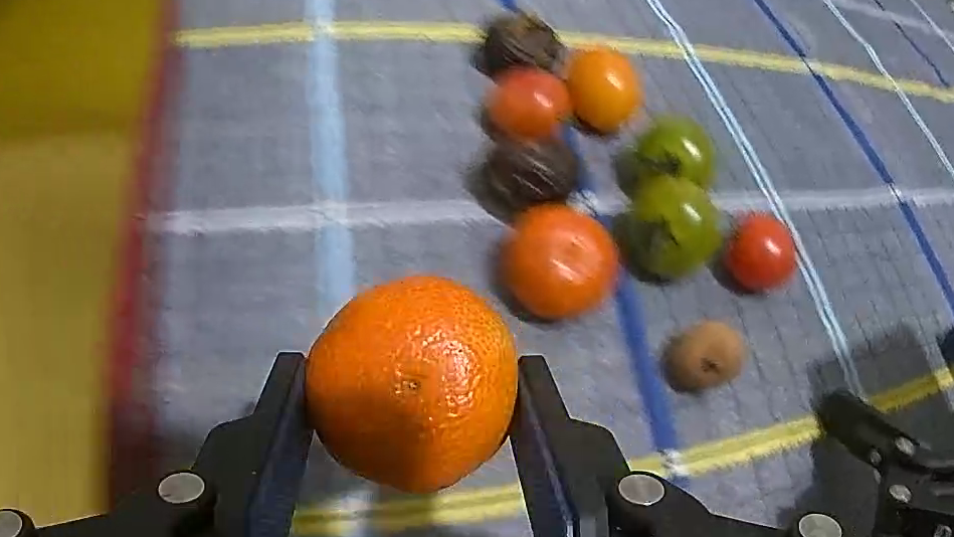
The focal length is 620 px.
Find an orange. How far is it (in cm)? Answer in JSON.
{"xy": [410, 381], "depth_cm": 9.9}
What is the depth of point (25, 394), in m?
0.17
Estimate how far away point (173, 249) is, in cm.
21.1
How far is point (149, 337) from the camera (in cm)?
19.0
